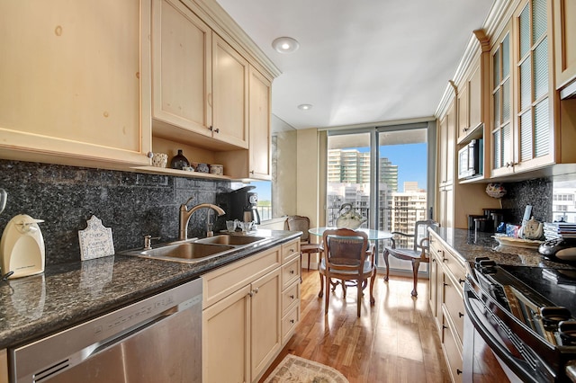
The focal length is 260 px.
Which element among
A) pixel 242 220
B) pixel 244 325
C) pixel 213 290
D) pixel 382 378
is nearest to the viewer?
pixel 213 290

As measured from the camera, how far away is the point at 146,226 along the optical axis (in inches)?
64.4

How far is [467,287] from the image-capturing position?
1.22 metres

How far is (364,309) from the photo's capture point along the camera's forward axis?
284 centimetres

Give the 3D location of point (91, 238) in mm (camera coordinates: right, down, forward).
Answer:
(-999, 240, 1300)

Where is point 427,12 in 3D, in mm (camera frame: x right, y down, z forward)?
(916, -1175, 1675)

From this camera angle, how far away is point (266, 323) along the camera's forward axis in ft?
5.76

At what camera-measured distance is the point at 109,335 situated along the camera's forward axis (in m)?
0.81

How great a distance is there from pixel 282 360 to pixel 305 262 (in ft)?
8.94

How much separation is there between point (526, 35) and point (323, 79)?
1.57 m

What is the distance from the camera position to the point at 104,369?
798 mm

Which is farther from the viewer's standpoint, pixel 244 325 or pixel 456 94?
pixel 456 94

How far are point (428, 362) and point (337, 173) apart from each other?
3.14 metres

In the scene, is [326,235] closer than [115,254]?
No

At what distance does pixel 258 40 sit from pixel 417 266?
3.10 metres

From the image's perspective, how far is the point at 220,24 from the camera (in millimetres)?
1780

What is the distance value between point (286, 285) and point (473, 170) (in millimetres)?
1841

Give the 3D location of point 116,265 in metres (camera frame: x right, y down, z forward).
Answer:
(-0.79, 0.34, 1.18)

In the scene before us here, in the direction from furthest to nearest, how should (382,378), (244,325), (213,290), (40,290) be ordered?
(382,378) > (244,325) > (213,290) > (40,290)

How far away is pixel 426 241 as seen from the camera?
3.71m

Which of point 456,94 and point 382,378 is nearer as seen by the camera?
point 382,378

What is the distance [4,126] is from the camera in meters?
0.81

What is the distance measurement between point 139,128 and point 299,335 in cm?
209
